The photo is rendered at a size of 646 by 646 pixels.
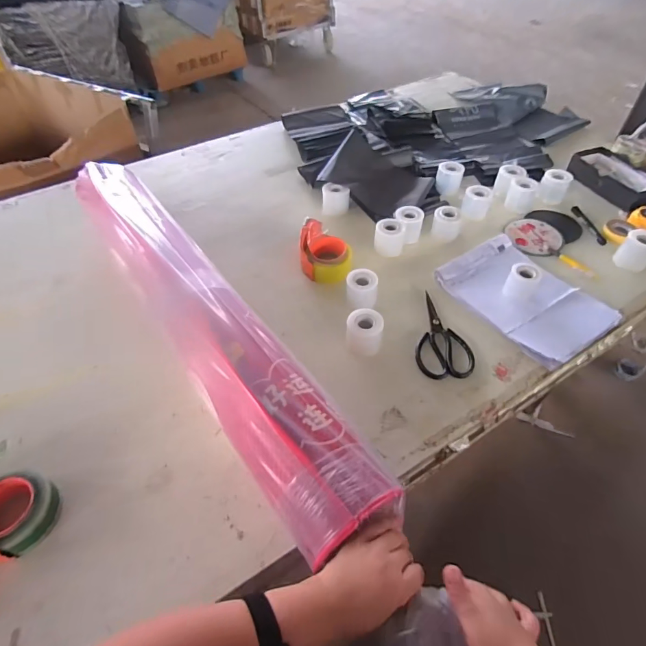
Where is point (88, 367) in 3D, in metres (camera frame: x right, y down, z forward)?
(-0.466, 0.088, 0.792)

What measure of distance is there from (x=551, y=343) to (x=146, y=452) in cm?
74.4

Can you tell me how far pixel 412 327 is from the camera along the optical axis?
2.623ft

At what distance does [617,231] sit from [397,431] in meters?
0.768

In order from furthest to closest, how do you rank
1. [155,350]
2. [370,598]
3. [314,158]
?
[314,158], [155,350], [370,598]

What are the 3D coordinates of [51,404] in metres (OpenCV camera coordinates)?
(-0.501, 0.151, 0.733)

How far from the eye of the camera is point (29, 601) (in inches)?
20.59

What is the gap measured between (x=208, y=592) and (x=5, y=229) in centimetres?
106.3

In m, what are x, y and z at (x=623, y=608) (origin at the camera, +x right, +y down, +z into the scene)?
(1.125, 1.071, 1.492)

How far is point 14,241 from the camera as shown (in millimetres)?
1037

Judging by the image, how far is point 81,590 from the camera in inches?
20.68

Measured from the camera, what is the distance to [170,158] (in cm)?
125.6

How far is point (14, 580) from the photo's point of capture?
541 mm

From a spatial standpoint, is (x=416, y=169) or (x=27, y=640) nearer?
(x=27, y=640)

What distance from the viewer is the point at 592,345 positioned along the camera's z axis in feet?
2.507

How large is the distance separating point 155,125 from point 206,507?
1605 mm

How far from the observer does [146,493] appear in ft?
2.030

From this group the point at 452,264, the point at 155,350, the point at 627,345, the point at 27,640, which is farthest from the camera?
the point at 627,345

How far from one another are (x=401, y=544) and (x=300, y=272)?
1.998 ft

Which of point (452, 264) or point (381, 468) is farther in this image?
point (452, 264)

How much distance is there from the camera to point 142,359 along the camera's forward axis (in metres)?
0.768

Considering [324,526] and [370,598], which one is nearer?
[370,598]

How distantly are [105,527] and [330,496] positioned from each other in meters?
0.363
